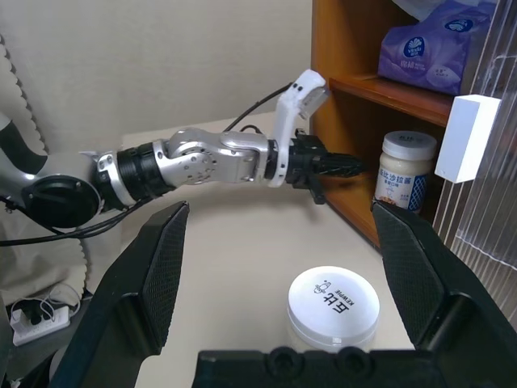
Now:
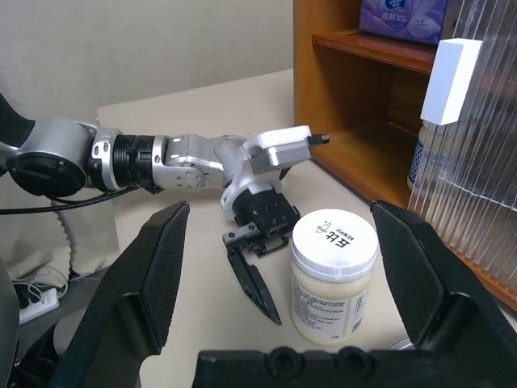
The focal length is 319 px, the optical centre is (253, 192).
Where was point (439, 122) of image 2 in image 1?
[455, 179]
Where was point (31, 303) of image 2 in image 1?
[43, 319]
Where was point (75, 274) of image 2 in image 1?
[88, 293]
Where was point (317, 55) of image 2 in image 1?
[334, 98]
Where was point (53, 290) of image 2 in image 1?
[66, 308]
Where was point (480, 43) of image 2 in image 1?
[498, 101]
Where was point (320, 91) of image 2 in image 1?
[336, 133]
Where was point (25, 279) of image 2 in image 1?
[40, 295]
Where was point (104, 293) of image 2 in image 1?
on the gripper
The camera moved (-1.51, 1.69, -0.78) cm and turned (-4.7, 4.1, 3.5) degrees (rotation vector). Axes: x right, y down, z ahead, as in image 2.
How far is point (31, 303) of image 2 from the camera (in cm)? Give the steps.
Same point in image 1: (43, 319)
Lens distortion: small
With the camera's turn undone = (43, 319) rotated by (4.7, -4.1, -3.5) degrees = (24, 308)
Shift in x = 24 − 31 = -7 px, too small to triangulate
Depth by eye ≈ 96.1 cm
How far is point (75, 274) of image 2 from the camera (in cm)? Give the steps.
Same point in image 1: (88, 293)
Lens distortion: small
With the camera's turn undone = (88, 293) rotated by (4.7, -4.1, -3.5) degrees = (68, 279)
Shift in x = 68 − 75 = -7 px, too small to triangulate
Depth by eye ≈ 109.1 cm
